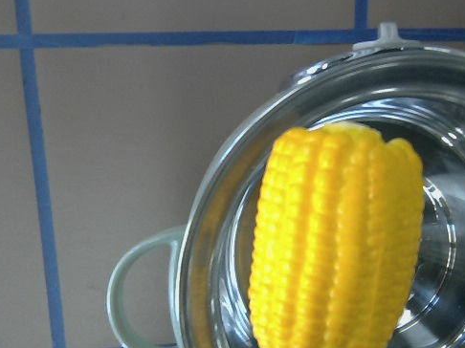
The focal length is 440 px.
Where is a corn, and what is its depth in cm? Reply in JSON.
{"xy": [342, 204], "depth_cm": 12.5}
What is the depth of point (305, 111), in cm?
21.6
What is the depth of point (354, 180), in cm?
12.5
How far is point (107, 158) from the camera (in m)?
0.331
